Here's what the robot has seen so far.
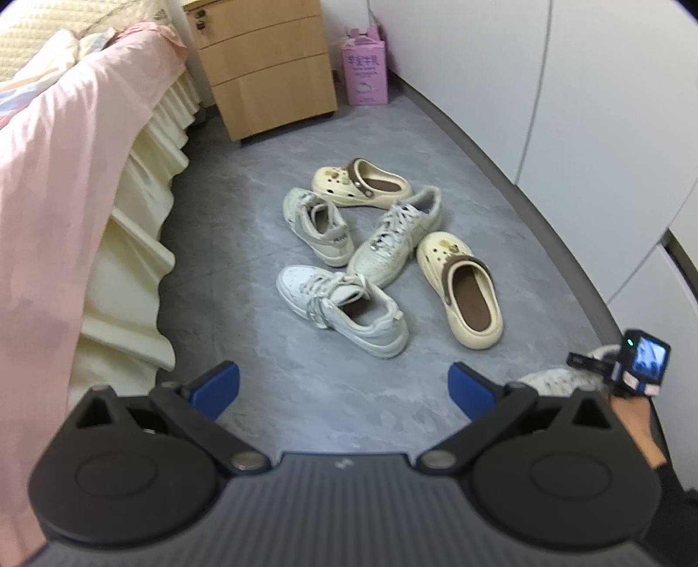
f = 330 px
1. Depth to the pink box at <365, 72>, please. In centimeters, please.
101.0 cm
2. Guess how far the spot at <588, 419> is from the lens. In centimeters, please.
7.0 cm
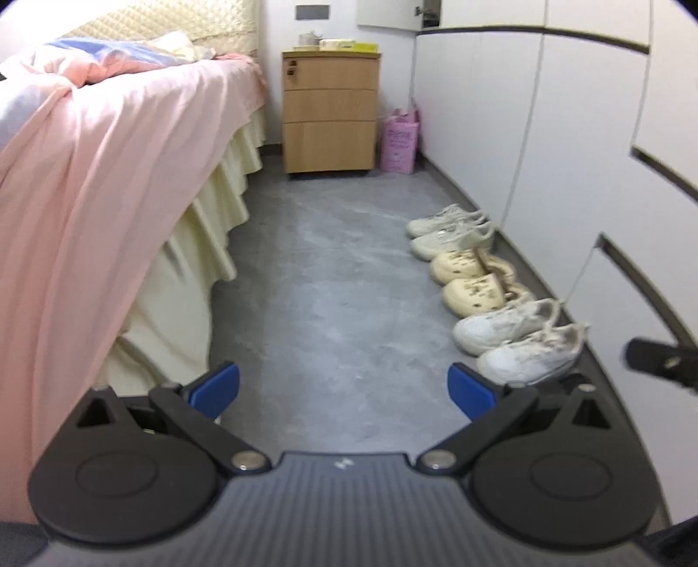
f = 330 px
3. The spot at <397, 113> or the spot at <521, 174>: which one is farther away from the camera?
The spot at <397, 113>
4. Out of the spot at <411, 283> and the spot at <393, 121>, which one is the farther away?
The spot at <393, 121>
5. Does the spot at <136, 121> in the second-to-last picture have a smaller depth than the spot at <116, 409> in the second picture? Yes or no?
No
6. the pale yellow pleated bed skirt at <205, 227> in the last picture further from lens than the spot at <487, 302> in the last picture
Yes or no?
No
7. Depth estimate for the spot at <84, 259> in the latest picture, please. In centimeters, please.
20.7 cm
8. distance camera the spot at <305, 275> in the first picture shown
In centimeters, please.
62.1 cm
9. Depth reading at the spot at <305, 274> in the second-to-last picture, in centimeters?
62.4 cm
